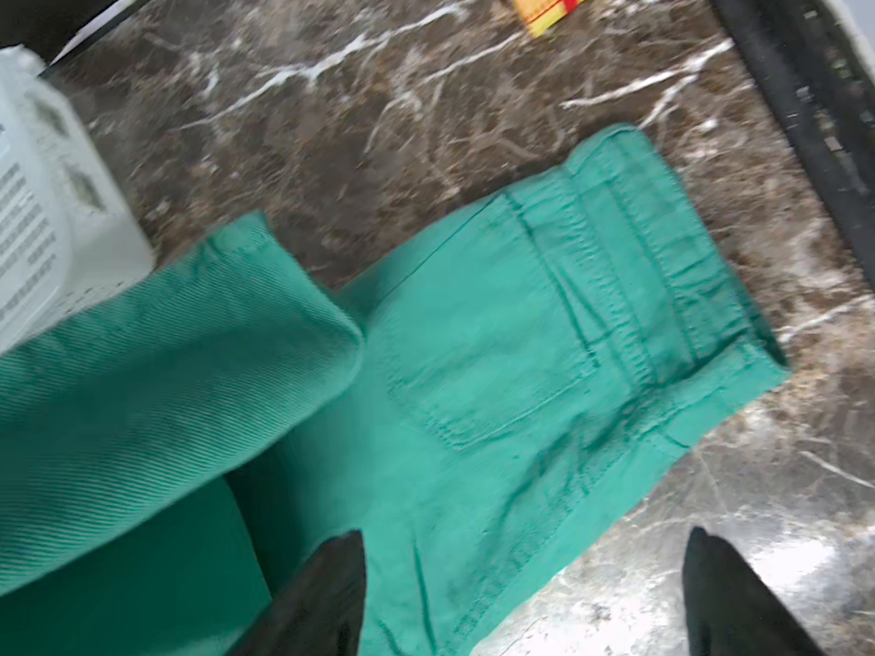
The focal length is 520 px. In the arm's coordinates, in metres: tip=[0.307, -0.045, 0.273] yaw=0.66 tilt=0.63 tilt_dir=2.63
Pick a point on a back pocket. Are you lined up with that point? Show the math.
Back pocket: at (488, 344)
Going straight down, the gripper lands at: (623, 387)
Error right in the picture ≈ -0.092 m
Error up in the picture ≈ 0.021 m
Picture right, in the arm's axes = (cos(yaw), sin(yaw)) = (cos(0.66), sin(0.66)) = (0.790, 0.613)
Picture up, in the arm's axes = (-sin(yaw), cos(yaw)) = (-0.613, 0.790)
Move = error right × picture right + error up × picture up = -0.092 × (0.790, 0.613) + 0.021 × (-0.613, 0.790) = (-0.086, -0.040) m
Goal = tip + move = (0.307, -0.045) + (-0.086, -0.040) = (0.221, -0.085) m
Length of the move = √((-0.086)² + (-0.040)²) = 0.095 m
Lined up (within 0.02 m)? 0.095 ≥ 0.02, so no
